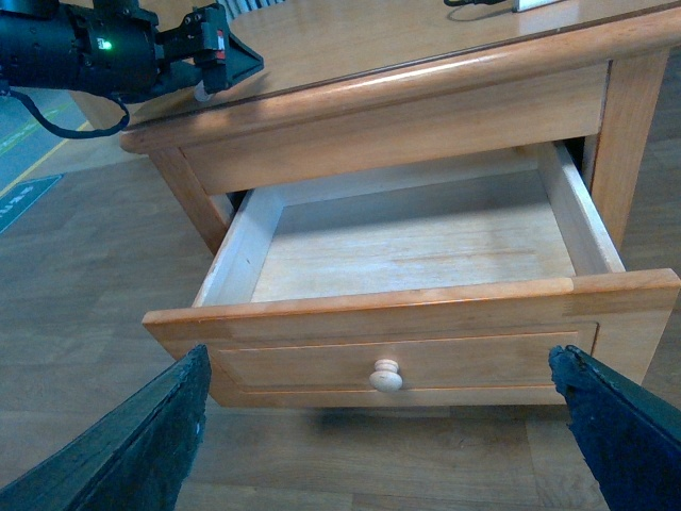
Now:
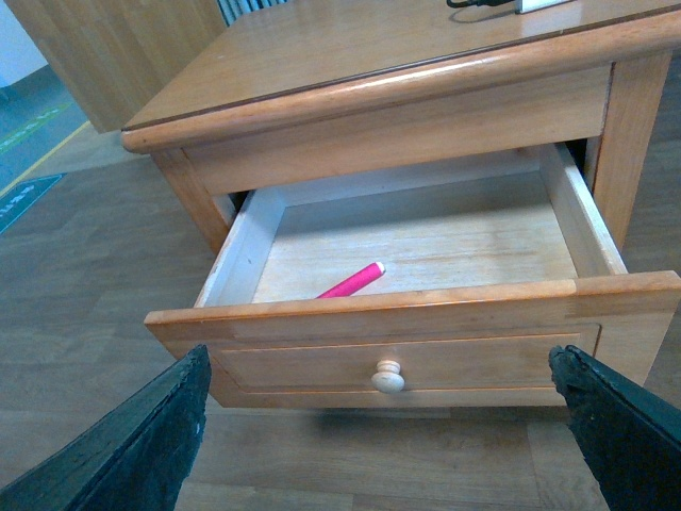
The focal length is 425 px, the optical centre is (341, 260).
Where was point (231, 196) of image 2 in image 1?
[229, 195]
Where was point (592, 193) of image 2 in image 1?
[590, 191]
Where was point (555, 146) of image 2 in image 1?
[554, 144]
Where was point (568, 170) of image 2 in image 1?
[566, 169]
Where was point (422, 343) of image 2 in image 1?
[420, 342]
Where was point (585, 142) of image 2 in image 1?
[583, 140]
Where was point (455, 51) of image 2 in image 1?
[453, 50]
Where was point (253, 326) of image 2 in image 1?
[251, 325]
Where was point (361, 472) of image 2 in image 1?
[360, 471]
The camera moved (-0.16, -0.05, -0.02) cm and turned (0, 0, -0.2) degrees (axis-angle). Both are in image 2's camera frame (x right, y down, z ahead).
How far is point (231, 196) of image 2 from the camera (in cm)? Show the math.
Same point in image 1: (229, 195)
Lens distortion: small
Without the rotation = (229, 195) rotated by (0, 0, 0.2) degrees = (229, 195)
Disparity in x = 229 - 231 = -2 px, too small to triangulate
Depth ≈ 48.7 cm
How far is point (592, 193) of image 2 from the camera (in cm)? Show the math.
Same point in image 1: (590, 191)
Lens distortion: small
Without the rotation = (590, 191) rotated by (0, 0, 0.2) degrees = (590, 192)
Disparity in x = 590 - 592 = -2 px, too small to triangulate
Depth ≈ 39.4 cm
